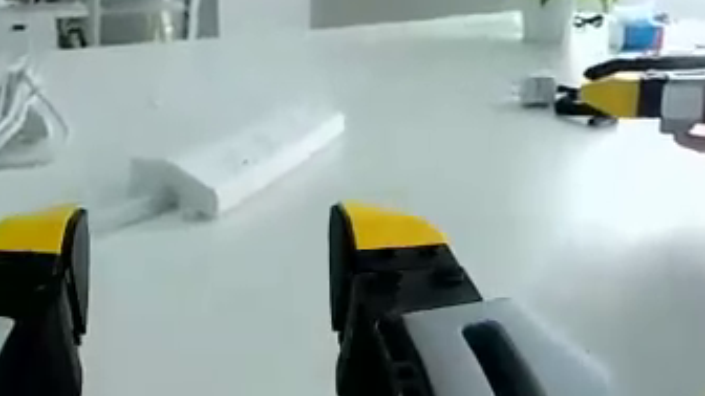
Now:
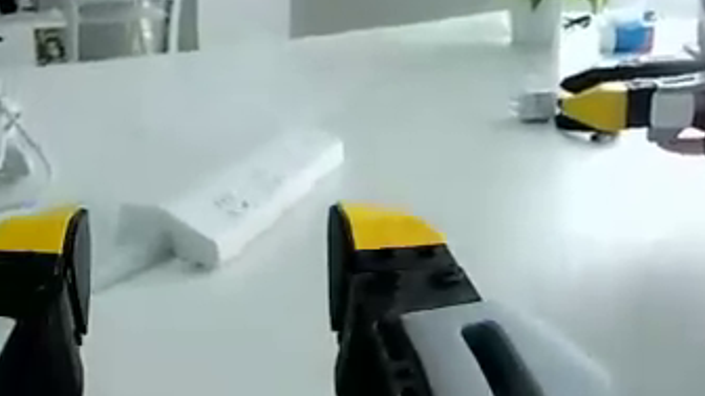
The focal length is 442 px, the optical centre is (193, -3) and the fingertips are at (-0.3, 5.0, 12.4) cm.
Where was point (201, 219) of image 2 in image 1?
[204, 171]
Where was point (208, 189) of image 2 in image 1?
[214, 146]
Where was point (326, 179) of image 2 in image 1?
[326, 148]
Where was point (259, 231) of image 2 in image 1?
[259, 186]
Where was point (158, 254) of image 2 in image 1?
[161, 207]
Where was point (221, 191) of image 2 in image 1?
[225, 149]
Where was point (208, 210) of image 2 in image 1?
[212, 164]
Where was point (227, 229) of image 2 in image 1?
[228, 180]
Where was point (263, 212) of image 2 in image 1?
[264, 169]
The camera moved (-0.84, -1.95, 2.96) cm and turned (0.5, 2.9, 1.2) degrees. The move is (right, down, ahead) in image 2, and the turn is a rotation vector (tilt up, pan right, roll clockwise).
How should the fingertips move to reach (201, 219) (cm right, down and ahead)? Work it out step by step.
In image 1: (204, 171)
Lens distortion: too large to triangulate
Depth by eye ≈ 26.4 cm
Right of the camera ≈ 0.5 cm
Down from the camera ≈ 14.6 cm
Offset = (right, down, depth) - fingertips = (0.5, 14.6, 26.4) - (-0.3, 5.0, 12.4) = (0.8, 9.6, 14.0) cm
Between the fingers? no
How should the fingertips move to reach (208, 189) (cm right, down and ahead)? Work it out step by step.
In image 1: (214, 146)
Lens distortion: too large to triangulate
Depth by eye ≈ 29.4 cm
Right of the camera ≈ 1.1 cm
Down from the camera ≈ 13.7 cm
Offset = (right, down, depth) - fingertips = (1.1, 13.7, 29.4) - (-0.3, 5.0, 12.4) = (1.4, 8.7, 17.0) cm
Between the fingers? no
